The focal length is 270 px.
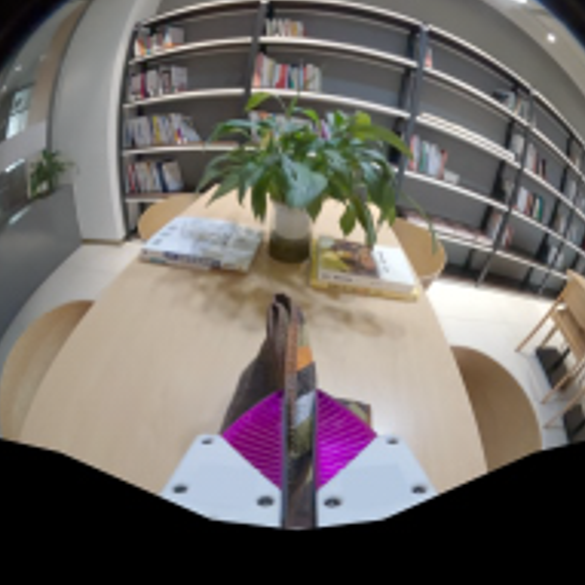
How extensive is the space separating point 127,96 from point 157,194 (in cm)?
95.7

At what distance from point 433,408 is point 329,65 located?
2.077 m

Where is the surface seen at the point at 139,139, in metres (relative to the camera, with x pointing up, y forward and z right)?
(1.239, 1.647, -1.261)

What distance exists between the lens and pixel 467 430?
0.288m

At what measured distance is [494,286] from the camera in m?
2.050

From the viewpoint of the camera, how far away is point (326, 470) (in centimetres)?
7.7

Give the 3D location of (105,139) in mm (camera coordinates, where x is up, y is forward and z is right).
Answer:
(1193, 1435, -1486)

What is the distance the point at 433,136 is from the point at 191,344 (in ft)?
7.098

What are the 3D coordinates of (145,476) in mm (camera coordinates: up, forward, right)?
(-211, 213, -169)

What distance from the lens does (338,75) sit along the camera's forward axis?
1.418 meters

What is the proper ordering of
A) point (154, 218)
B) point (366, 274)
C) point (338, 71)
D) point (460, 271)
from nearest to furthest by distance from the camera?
point (366, 274) < point (154, 218) < point (338, 71) < point (460, 271)

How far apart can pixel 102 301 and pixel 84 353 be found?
0.132m

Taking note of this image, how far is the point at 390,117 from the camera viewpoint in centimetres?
159.8

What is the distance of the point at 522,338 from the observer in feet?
5.054

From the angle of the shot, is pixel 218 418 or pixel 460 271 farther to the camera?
pixel 460 271

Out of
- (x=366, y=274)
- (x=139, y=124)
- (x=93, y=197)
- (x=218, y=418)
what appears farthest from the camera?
(x=93, y=197)

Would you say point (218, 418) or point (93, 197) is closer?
point (218, 418)

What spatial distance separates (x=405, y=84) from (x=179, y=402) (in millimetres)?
2143

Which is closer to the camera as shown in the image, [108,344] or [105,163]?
[108,344]

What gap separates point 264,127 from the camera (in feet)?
1.537

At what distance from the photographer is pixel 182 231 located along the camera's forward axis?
0.600 m

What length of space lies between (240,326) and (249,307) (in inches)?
1.83

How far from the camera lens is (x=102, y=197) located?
175.8cm
